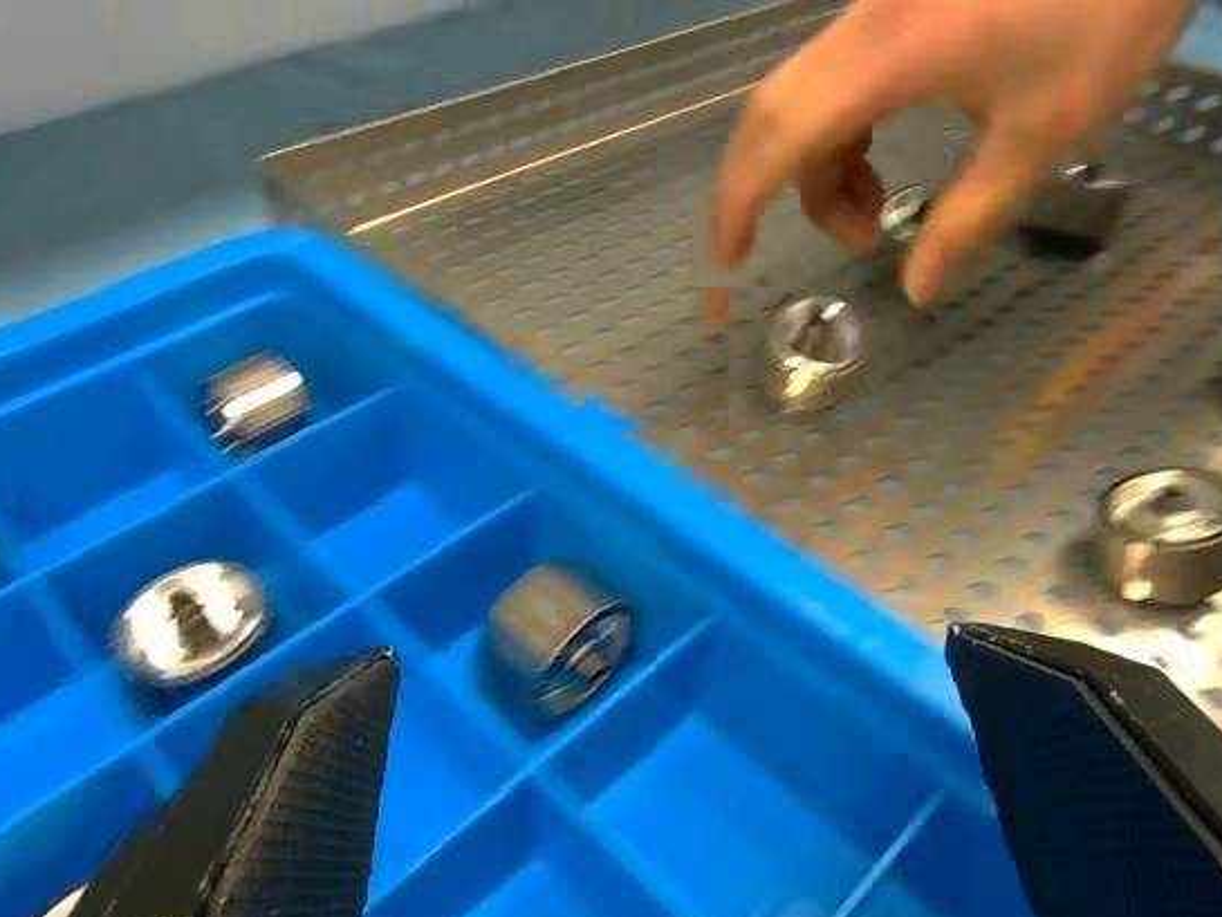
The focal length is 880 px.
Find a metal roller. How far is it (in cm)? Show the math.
Pixel: (1171, 521)
Endpoints: (1172, 469), (1172, 606)
Span in pixels = 606 - 469 = 137 px
Real span ≈ 4.3 cm
Distance = focal length · real span / span in pixels = 880 · 4.3 / 137 = 27.6 cm
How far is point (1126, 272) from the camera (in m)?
0.381
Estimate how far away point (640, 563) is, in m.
0.212
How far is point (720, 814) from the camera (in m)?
0.209
